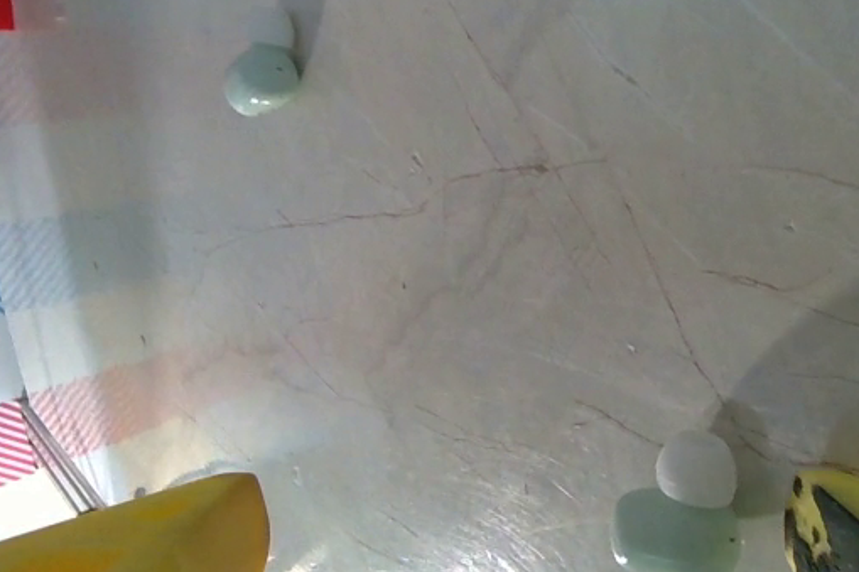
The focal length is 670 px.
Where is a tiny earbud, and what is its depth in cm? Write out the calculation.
Pixel: (260, 78)
Edge pixels: (245, 116), (289, 21)
Size in pixels = sqrt((289 - 245)^2 + (116 - 21)^2) = 105 px
Actual size: about 2.6 cm
Depth = focal length * actual size / size in pixels = 670 * 2.6 / 105 = 16.6 cm
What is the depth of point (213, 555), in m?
0.079
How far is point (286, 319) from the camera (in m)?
0.202
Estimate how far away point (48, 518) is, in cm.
69.0
